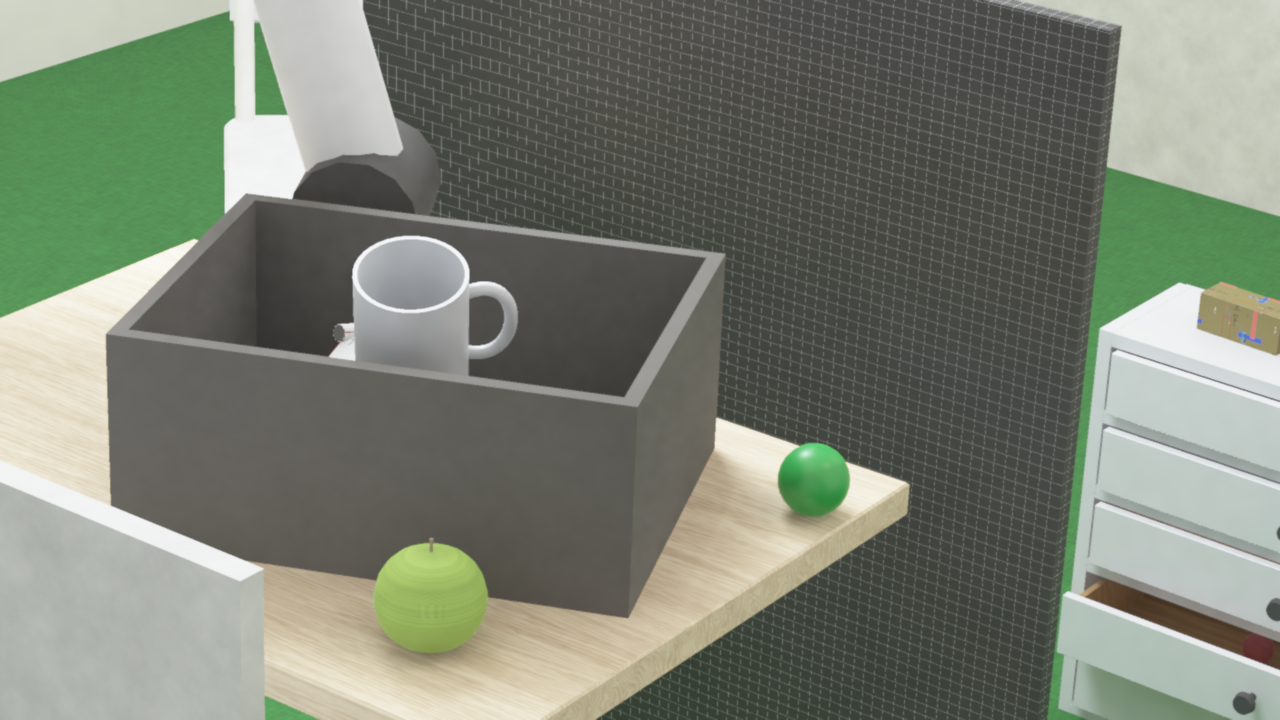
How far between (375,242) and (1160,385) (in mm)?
1482

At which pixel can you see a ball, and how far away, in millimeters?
[813,479], 2434 millimeters

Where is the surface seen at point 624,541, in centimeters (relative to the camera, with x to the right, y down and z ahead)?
(-1.1, 13.1, 228.2)

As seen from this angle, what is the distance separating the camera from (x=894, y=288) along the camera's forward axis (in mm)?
2789

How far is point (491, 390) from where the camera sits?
2.258m

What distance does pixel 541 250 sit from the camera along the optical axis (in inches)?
99.45

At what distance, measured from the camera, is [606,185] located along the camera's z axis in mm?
2949

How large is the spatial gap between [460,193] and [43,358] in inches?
20.88

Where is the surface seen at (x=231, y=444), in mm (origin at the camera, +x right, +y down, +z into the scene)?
(-300, 62, 2326)

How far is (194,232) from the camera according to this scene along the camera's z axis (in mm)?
5378

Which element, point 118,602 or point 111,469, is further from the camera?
point 111,469

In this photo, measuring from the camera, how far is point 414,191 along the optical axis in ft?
8.591

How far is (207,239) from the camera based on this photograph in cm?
248.8

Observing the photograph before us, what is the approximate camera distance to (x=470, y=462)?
2.286m

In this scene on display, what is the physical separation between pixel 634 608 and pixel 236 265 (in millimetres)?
467

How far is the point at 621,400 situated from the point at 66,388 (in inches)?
23.57

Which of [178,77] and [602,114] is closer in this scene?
[602,114]

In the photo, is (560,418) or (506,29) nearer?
(560,418)
